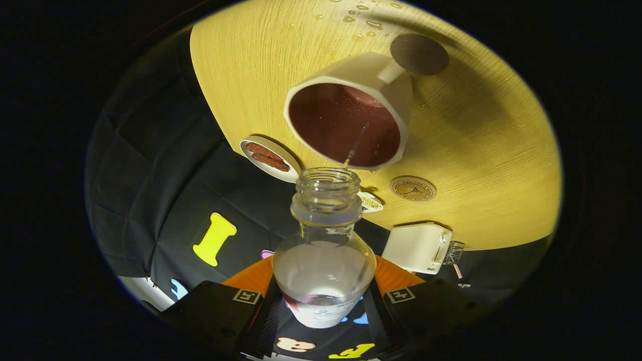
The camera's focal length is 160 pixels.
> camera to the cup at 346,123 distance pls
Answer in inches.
approximately 5.3in
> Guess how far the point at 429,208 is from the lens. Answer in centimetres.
approximately 32.9cm
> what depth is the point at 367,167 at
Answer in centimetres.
approximately 11.7cm
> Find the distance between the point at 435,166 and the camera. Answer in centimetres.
approximately 20.4cm
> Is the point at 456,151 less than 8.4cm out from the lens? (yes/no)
no
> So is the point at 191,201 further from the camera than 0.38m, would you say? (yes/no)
yes
